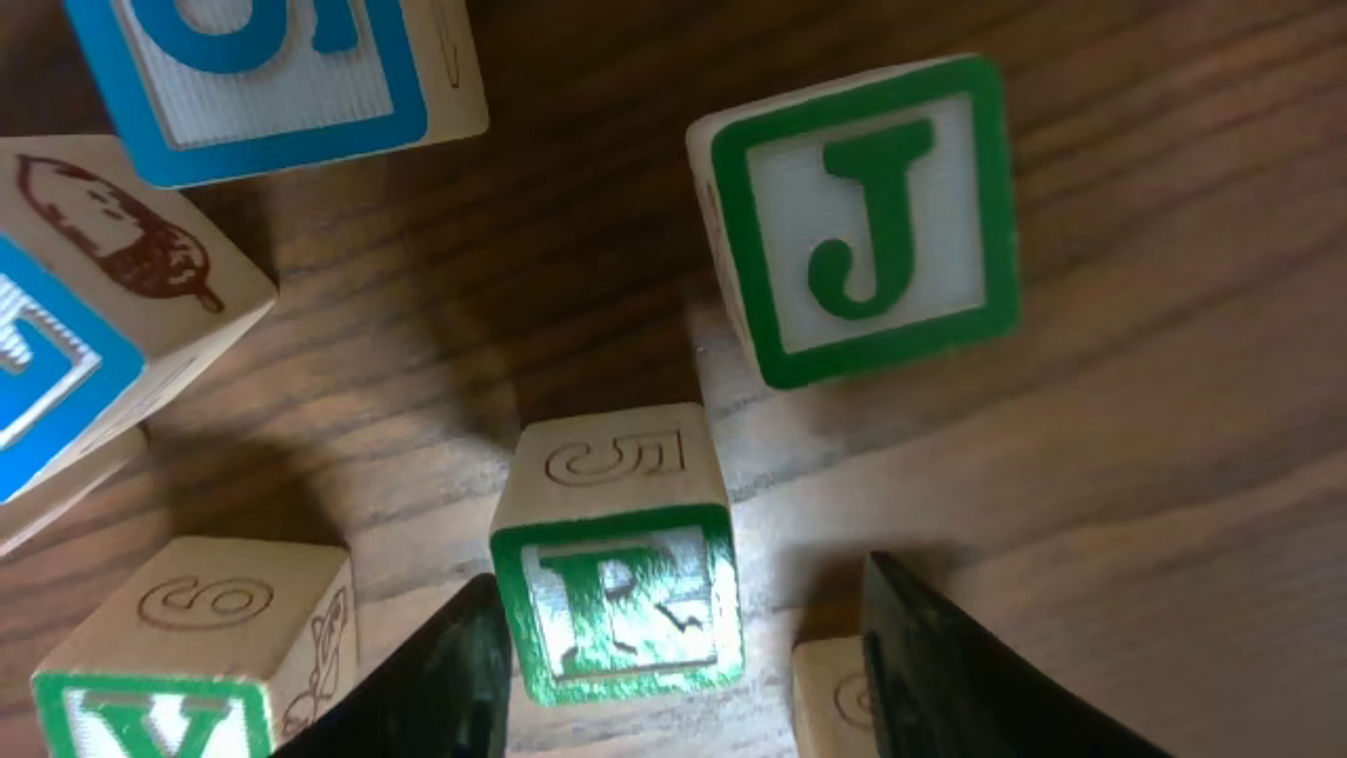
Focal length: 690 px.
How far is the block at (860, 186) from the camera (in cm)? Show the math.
Actual span ≈ 3.0 cm
Edge pixels: (836, 82), (902, 361)
Span in the image = √((902 - 836)² + (361 - 82)²) = 287 px
Distance = focal length × actual span / span in the image = 690 × 3.0 / 287 = 7.2 cm
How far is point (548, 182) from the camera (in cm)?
9.9
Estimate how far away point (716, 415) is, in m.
0.113
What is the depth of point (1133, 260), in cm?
10.7
